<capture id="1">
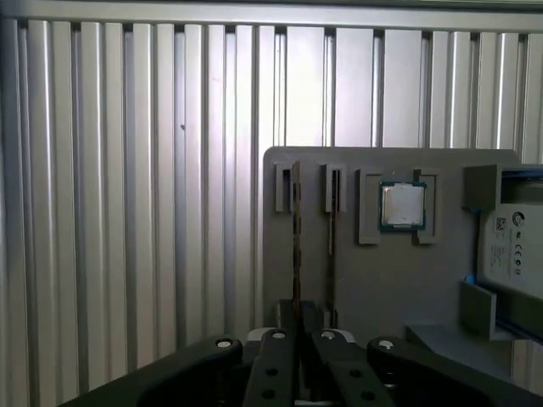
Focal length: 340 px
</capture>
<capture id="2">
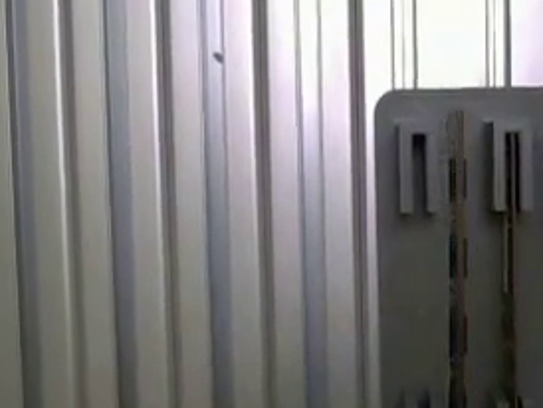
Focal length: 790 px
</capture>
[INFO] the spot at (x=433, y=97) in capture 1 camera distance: 27 cm
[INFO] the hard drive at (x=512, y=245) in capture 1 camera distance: 23 cm
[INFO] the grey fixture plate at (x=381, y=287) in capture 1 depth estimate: 27 cm
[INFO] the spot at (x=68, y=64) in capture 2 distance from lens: 34 cm
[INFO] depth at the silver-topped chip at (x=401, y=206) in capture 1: 25 cm
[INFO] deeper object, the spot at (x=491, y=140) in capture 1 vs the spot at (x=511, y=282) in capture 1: the spot at (x=491, y=140) in capture 1
